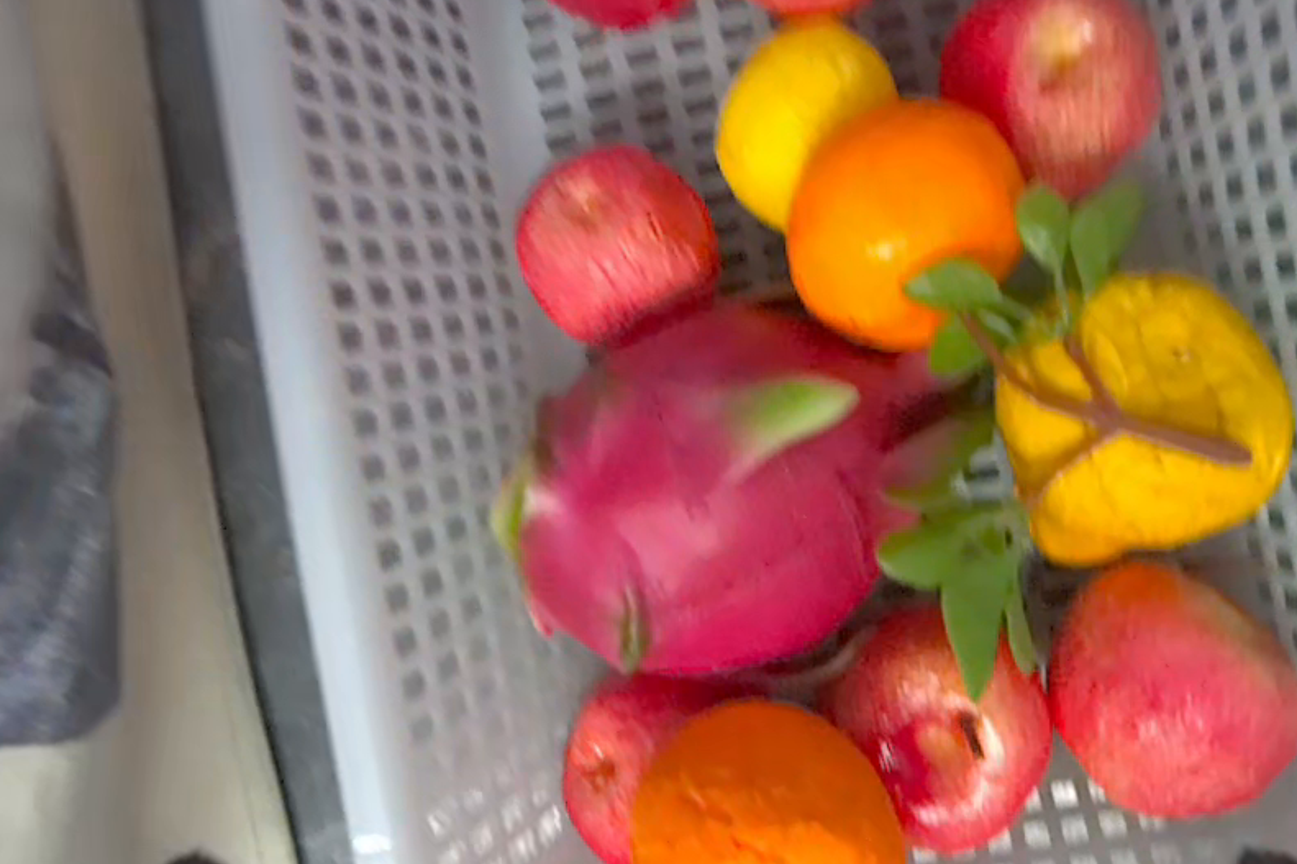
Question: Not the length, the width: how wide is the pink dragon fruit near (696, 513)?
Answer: 92 mm.

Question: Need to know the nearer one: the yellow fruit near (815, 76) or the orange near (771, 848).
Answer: The orange.

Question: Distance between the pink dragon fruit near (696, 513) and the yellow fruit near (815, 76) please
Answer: 112 mm.

